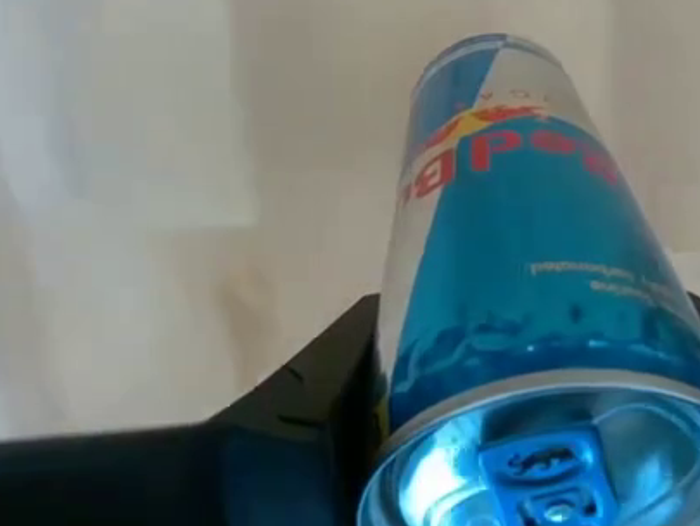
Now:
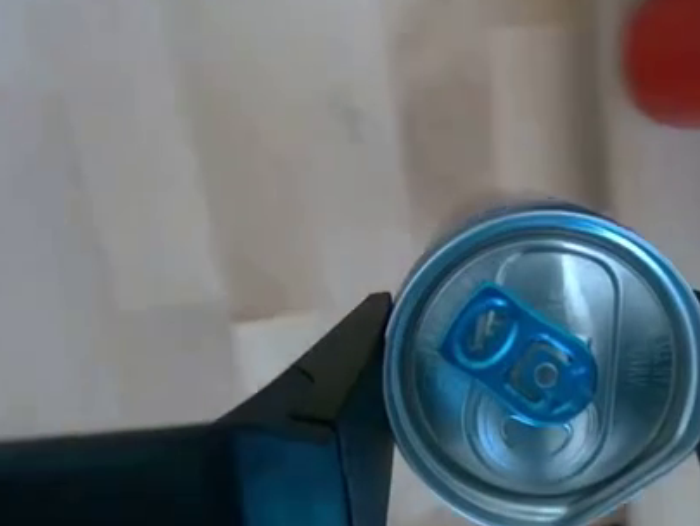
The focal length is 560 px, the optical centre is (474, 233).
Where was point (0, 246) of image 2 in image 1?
[398, 153]
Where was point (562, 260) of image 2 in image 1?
moved
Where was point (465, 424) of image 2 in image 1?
moved
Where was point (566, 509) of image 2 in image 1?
moved
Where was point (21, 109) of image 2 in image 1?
[449, 2]
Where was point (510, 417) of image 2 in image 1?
moved
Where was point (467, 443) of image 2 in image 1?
moved
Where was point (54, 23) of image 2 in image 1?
out of view
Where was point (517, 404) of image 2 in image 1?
moved
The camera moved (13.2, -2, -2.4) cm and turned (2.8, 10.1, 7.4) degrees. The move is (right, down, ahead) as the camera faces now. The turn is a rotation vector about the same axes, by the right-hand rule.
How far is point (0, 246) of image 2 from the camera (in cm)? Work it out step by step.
In image 1: (398, 153)
Lens distortion: too large to triangulate
Depth ≈ 23.5 cm
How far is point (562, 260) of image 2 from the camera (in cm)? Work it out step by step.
In image 1: it moved, so can't triangulate
Depth ≈ 8.1 cm
